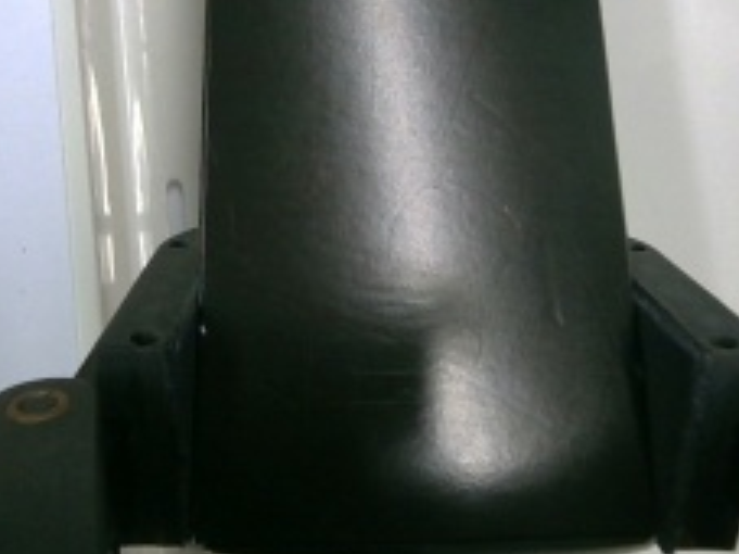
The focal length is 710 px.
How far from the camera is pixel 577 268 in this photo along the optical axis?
0.276 feet

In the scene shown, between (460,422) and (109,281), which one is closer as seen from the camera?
(460,422)

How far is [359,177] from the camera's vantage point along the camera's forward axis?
85mm

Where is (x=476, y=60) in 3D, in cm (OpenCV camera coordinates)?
(1.3, -2.7, 8.8)

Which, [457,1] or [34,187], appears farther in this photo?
[34,187]

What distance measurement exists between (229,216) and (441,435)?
0.035 meters

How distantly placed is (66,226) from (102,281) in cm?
1.7

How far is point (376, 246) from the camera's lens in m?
0.084

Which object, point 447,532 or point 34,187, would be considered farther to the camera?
point 34,187

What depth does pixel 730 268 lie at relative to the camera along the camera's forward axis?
175 millimetres

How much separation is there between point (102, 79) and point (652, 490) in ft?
0.476

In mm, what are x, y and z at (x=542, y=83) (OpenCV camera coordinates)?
(21, -24, 88)

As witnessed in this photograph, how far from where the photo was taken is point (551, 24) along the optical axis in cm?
8.9

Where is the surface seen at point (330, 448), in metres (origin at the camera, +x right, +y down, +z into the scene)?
(-0.004, 0.018, 0.077)

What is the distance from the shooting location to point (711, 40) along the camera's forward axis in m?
0.177

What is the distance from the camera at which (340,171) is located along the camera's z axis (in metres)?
0.085

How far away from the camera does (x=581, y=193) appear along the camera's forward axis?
0.085 metres

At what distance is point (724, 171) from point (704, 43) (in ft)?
0.106

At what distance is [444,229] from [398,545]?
3.5 centimetres

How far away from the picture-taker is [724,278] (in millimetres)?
175
